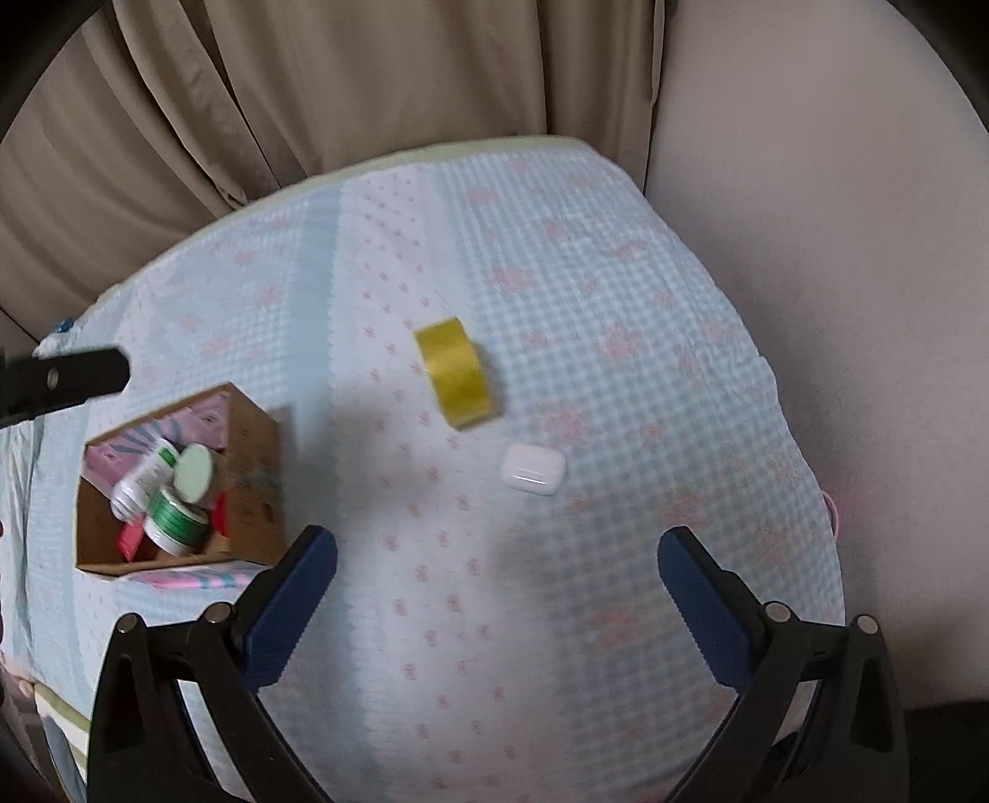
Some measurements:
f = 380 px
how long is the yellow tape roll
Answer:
91 mm.
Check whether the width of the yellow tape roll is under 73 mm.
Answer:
Yes.
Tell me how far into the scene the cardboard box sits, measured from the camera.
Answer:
269 mm.
